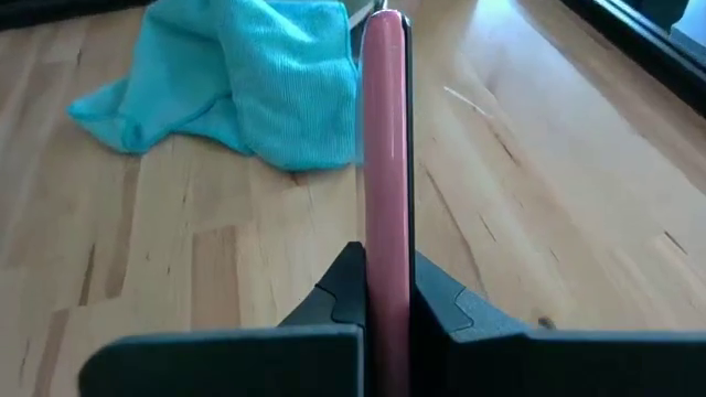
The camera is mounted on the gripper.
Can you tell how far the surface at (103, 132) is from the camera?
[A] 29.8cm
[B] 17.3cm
[A]
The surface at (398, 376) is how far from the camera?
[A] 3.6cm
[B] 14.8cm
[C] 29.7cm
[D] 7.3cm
[D]
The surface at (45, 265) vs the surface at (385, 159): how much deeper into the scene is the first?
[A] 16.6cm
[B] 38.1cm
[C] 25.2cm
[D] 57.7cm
[A]
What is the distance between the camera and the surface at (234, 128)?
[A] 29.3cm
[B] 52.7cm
[A]
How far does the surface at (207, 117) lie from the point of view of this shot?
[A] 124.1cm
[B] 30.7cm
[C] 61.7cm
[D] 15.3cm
[B]
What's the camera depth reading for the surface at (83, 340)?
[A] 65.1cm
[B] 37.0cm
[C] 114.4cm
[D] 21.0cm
[D]
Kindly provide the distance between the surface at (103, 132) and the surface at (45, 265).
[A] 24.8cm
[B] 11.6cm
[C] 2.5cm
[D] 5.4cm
[B]
